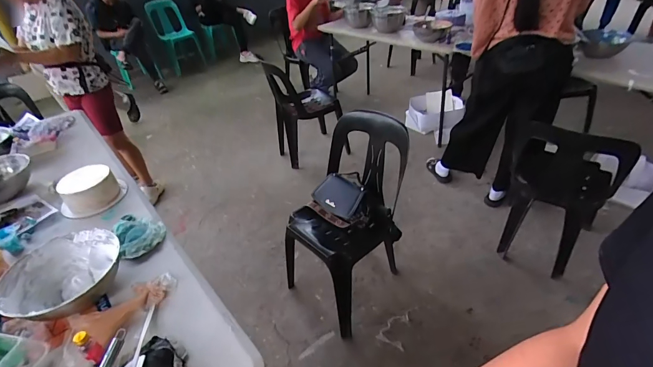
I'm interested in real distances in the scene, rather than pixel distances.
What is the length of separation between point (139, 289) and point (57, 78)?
174.3 centimetres

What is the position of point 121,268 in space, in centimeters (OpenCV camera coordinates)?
(-50.5, 21.1, 89.3)

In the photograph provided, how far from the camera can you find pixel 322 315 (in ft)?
5.158

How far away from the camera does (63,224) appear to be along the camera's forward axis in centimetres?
106.2

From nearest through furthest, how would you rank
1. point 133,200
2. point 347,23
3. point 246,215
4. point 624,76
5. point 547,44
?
point 133,200 < point 547,44 < point 624,76 < point 246,215 < point 347,23

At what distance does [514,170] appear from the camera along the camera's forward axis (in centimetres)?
159.8

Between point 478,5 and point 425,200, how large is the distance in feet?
3.277

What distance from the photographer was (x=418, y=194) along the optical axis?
6.523 feet

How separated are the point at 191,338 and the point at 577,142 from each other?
1.294 metres

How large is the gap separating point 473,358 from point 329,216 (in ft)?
2.367

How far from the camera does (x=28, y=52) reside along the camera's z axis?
1804mm

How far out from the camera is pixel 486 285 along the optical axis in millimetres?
1569

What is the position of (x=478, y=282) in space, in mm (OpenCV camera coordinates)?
(676, 442, 1585)

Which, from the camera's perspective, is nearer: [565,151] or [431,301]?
[565,151]

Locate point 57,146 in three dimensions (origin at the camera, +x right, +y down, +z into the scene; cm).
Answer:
(-108.2, -15.1, 145.2)

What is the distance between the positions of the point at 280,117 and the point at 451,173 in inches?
45.75

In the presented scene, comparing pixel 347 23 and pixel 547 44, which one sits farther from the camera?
pixel 347 23

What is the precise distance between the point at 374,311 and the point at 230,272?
2.436 feet

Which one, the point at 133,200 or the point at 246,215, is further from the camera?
the point at 246,215

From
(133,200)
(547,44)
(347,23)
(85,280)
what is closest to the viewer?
(85,280)

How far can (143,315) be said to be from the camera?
0.775m

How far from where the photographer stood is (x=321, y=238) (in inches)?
53.40

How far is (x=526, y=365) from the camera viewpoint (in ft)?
1.208
